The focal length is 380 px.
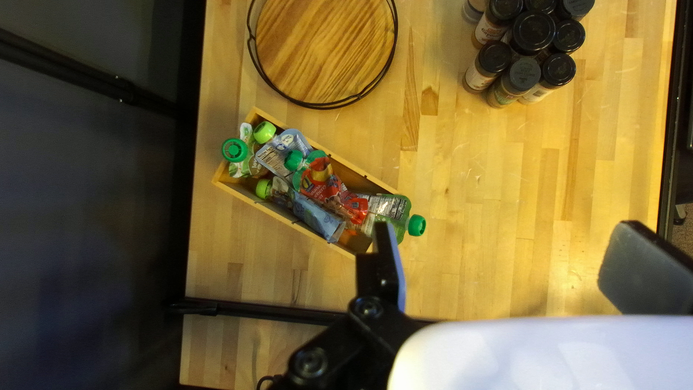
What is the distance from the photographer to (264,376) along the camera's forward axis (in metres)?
0.664

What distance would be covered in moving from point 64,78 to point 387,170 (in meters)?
0.523

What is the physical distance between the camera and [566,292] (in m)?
0.618

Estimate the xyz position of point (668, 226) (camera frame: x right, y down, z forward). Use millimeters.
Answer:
(509, 49, 606)

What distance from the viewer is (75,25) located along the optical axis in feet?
2.025

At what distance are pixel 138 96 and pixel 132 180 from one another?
0.164 metres

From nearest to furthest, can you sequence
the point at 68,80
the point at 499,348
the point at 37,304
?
the point at 499,348
the point at 37,304
the point at 68,80

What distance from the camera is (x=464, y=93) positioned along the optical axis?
0.635 m

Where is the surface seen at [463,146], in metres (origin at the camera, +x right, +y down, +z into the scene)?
(0.193, -0.079, 0.634)

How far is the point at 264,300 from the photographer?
66.3 cm

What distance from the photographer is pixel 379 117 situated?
2.124ft

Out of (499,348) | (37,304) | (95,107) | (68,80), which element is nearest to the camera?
(499,348)

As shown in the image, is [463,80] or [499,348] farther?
[463,80]

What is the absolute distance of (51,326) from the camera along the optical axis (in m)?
0.570

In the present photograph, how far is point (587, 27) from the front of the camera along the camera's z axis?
0.619m

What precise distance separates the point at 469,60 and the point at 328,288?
44.8cm

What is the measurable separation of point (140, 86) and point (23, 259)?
0.395 m

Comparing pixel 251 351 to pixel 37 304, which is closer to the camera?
pixel 37 304

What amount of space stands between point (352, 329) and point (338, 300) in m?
0.568

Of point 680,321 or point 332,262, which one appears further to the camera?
point 332,262

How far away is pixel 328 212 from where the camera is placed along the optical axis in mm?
569

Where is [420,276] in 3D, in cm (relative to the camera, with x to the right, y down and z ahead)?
(12.4, 13.6, 63.9)

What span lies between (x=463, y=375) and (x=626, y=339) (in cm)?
3.4
